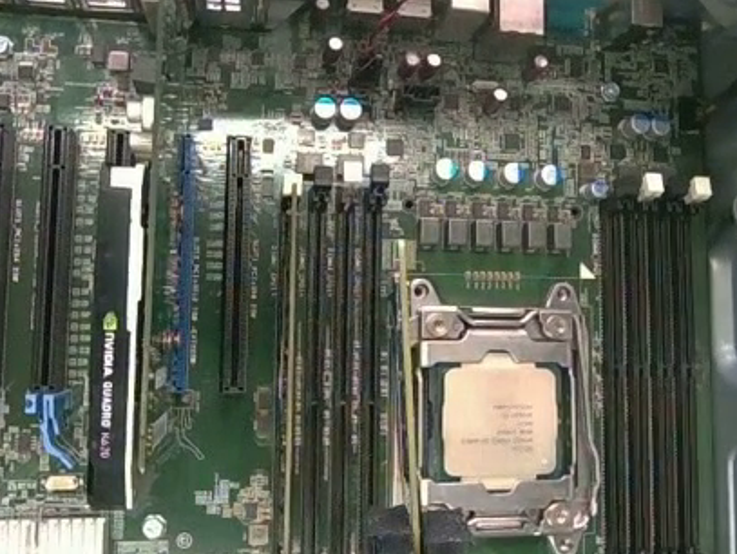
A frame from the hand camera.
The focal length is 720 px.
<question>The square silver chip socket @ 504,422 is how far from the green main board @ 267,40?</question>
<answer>16.6 cm.</answer>
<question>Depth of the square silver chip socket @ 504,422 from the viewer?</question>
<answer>26.1 cm.</answer>
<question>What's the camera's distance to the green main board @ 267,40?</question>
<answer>26.6 cm.</answer>
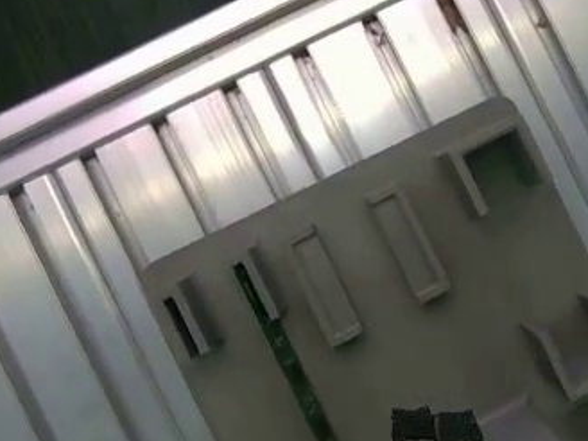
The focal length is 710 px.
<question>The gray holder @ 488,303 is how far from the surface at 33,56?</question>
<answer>107.5 cm.</answer>
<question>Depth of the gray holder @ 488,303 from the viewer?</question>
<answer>34.8 cm.</answer>
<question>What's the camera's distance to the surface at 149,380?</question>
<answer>37.5 cm.</answer>
